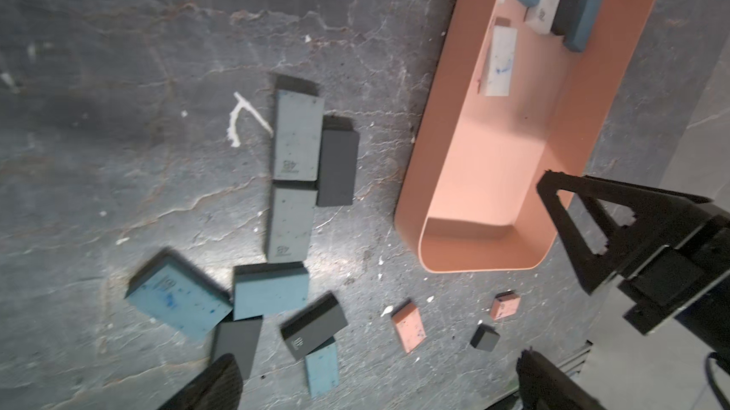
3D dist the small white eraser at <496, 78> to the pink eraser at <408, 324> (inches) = 8.1
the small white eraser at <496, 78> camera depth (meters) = 0.214
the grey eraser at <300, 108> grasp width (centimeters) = 2.4
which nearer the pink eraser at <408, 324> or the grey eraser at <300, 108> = grey eraser
